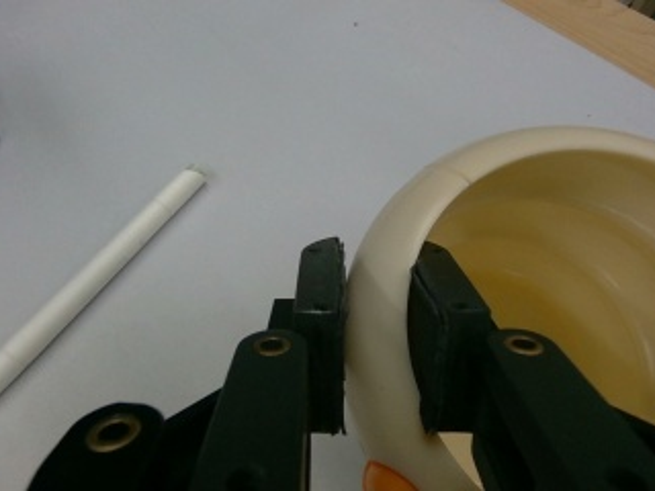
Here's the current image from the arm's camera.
Let me know the depth of the cream bowl located at (617, 266).
A. 8.9 centimeters B. 15.8 centimeters
=> B. 15.8 centimeters
I need to know if the point at (506, 381) is closer than 20 centimeters to the camera.
A. No B. Yes
=> B. Yes
Estimate how far from the lens the point at (310, 340) is.
A. 74.9 centimeters B. 7.9 centimeters C. 16.7 centimeters D. 35.4 centimeters
=> B. 7.9 centimeters
